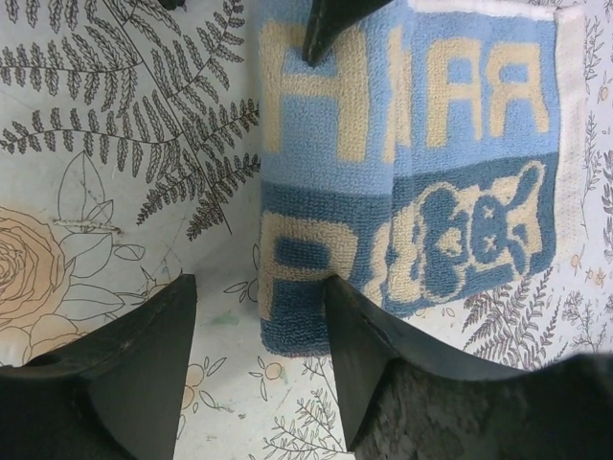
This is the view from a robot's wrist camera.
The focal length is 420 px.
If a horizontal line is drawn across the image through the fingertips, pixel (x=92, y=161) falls above it.
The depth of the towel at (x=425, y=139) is 16.9 centimeters.
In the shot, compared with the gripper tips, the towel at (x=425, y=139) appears higher.
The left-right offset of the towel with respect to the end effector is 6.8 centimeters to the right.
